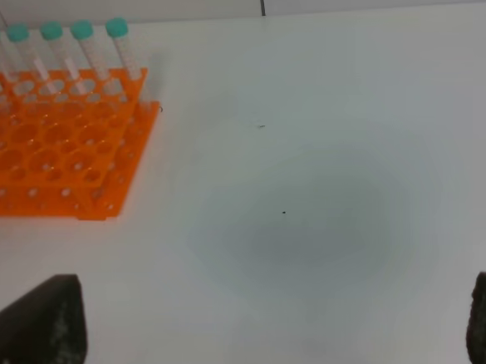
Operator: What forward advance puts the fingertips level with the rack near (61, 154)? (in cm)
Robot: about 35 cm
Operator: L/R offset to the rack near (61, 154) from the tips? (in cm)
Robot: left: 19 cm
